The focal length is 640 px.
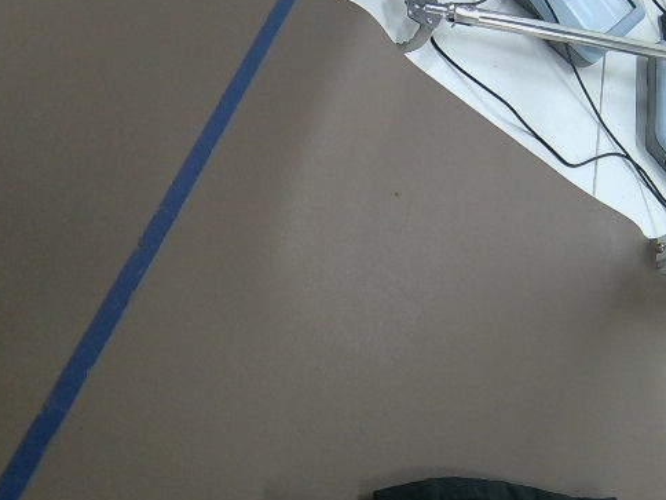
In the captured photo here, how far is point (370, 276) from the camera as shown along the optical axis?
1.241 ft

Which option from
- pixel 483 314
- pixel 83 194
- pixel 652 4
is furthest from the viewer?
pixel 652 4

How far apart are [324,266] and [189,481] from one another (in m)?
0.135

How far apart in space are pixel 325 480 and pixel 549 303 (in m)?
0.221

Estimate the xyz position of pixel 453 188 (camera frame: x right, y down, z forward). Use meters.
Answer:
(0.084, -0.043, 0.444)

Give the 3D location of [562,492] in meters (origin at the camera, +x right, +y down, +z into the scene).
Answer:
(0.142, 0.151, 0.393)

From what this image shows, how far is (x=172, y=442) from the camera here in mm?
288

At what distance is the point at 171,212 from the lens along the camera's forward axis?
328 millimetres

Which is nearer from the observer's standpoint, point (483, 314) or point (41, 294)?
point (41, 294)

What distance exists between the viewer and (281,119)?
38.7cm

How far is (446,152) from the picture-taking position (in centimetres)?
45.4

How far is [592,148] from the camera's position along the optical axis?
756mm

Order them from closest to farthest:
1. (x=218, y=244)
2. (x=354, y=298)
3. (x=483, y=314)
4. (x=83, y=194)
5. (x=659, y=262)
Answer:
(x=83, y=194) → (x=218, y=244) → (x=354, y=298) → (x=483, y=314) → (x=659, y=262)

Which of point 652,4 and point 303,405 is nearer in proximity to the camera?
point 303,405

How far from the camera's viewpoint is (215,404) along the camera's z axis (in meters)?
0.304

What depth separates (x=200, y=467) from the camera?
11.41 inches

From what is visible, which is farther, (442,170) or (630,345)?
(630,345)

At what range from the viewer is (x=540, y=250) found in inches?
18.40

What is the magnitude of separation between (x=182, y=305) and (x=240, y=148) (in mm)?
100

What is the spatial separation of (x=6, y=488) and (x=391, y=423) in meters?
0.186

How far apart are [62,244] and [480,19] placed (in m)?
0.527

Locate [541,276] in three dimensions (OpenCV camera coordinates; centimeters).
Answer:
(15.1, 1.9, 45.7)

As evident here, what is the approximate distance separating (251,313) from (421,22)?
41.8 cm
